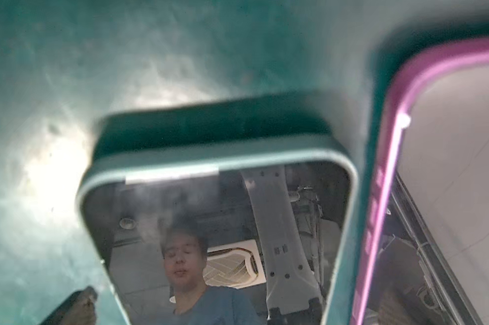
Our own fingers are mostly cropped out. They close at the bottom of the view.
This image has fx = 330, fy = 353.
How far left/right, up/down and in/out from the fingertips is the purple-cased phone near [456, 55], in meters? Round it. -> right 0.05 / up 0.07 / forward 0.01
